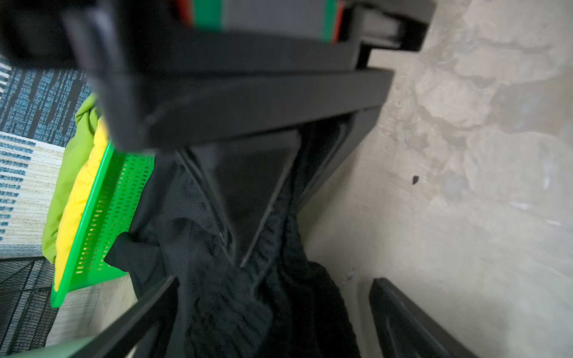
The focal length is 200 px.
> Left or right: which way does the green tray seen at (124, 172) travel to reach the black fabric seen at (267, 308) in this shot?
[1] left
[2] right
2
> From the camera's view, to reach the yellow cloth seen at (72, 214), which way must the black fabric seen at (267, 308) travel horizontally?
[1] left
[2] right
1
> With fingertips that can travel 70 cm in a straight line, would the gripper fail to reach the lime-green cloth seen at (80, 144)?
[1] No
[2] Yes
1
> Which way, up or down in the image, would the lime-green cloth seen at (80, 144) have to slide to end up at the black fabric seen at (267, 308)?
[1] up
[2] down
2
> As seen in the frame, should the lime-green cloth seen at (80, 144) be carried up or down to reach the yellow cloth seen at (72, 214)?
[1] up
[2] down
2
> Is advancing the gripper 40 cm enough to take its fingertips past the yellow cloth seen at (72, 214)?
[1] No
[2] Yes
2
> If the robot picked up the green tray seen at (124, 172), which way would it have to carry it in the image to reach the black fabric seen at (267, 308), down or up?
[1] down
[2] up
1
